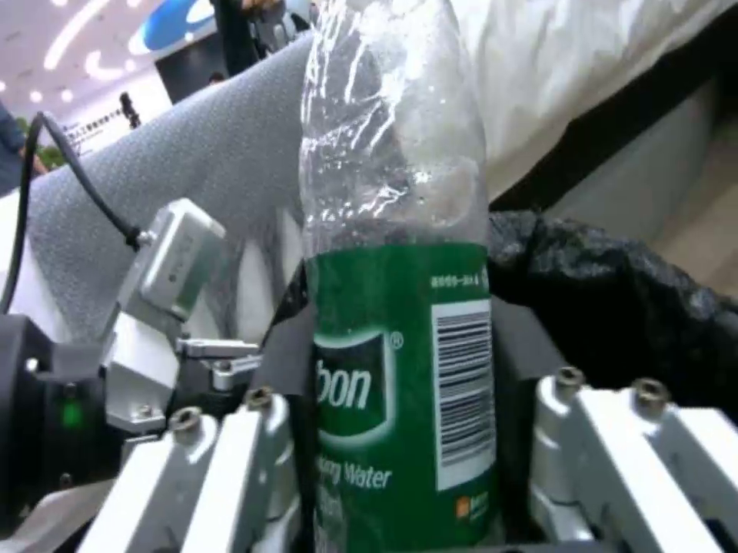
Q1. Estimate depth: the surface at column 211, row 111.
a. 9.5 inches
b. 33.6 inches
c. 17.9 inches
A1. c

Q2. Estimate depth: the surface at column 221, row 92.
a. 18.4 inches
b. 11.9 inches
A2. a

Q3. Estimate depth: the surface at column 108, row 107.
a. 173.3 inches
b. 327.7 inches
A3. a

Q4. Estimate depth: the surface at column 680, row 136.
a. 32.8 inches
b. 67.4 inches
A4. a

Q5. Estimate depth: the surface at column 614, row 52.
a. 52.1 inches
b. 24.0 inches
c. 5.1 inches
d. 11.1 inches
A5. b

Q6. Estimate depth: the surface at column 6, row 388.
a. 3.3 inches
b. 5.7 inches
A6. b

